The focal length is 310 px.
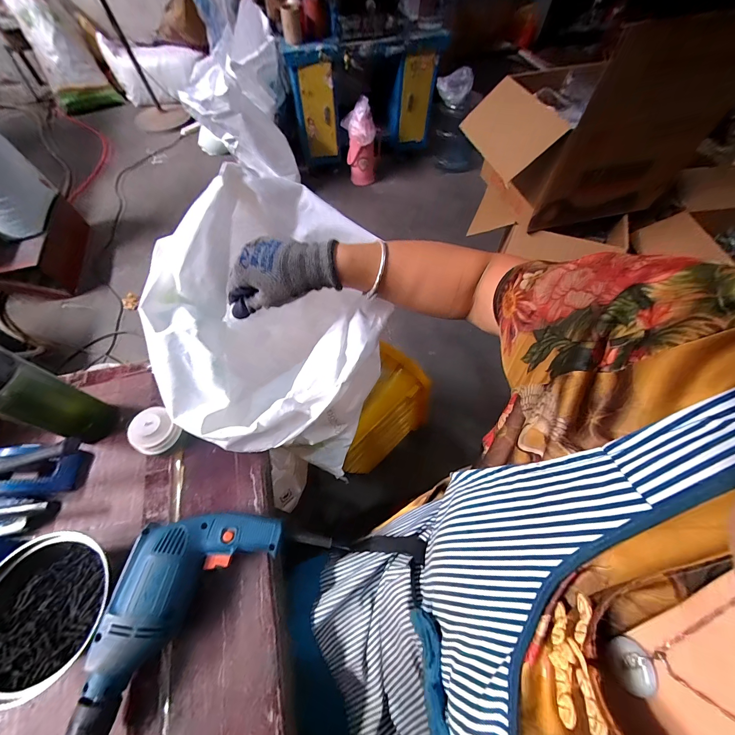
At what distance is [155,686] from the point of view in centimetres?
36.3

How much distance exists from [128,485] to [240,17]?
107.01 inches

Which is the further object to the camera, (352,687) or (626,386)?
(352,687)

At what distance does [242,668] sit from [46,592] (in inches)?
10.06

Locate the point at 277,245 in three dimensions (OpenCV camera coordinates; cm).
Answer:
(-10.1, -13.7, 34.8)

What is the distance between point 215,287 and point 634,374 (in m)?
0.45

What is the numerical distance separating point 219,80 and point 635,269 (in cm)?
242.3

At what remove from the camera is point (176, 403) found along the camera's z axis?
0.36 m

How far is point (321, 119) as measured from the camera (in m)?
2.01

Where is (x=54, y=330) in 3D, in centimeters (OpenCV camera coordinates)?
(-153.3, -18.3, 151.3)

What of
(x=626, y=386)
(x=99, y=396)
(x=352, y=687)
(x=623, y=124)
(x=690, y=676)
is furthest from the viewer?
(x=623, y=124)

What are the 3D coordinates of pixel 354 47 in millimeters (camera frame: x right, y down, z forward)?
(-77, -1905, 1837)

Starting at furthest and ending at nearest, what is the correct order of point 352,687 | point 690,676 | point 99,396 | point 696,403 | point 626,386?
point 99,396, point 352,687, point 626,386, point 696,403, point 690,676

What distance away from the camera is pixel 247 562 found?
1.373ft

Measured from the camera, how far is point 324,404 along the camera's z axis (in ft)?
1.35

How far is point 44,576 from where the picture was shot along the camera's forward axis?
1.260 ft

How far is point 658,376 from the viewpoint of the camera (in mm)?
170

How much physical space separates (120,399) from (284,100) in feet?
7.88

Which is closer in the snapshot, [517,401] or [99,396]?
[517,401]

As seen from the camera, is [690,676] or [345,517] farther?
[345,517]

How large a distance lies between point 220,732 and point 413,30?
276.7 centimetres

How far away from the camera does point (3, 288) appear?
1.58 metres

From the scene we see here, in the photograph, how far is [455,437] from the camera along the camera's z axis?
47.41 inches
